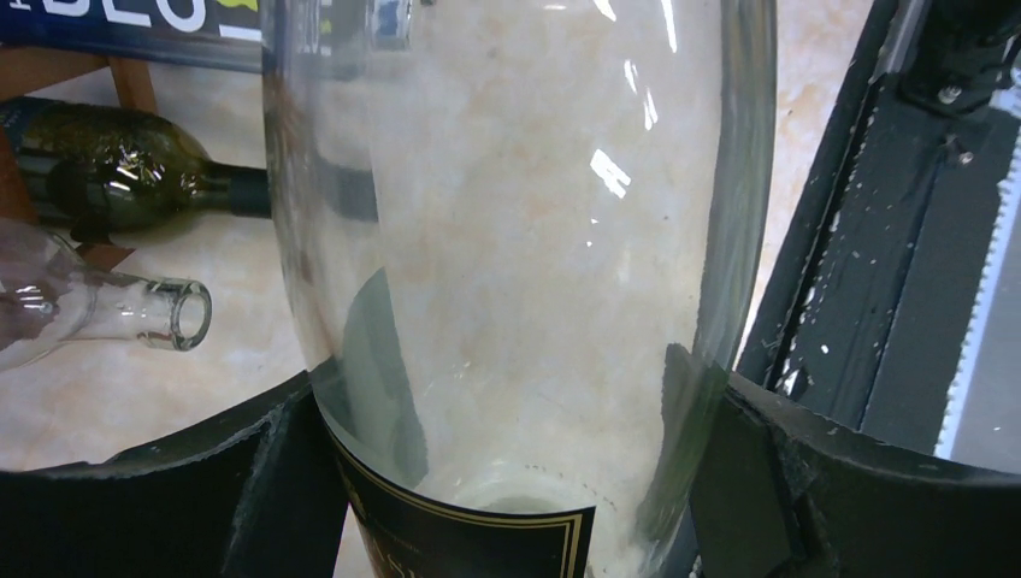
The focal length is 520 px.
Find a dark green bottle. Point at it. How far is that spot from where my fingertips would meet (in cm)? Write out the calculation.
Where the fingertips would meet: at (518, 356), depth ≈ 14.9 cm
Dark green bottle: at (122, 174), depth ≈ 26.3 cm
Forward = object depth - fingertip depth = 26.3 - 14.9 = 11.4 cm
Right of the fingertips ≈ -20.3 cm
Down from the fingertips ≈ -7.8 cm
Total distance = √(forward² + right² + down²) = √(11.4² + (-20.3)² + (-7.8)²) = 24.6 cm
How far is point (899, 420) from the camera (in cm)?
36.0
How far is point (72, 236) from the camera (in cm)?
26.9
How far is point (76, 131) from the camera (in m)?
0.262
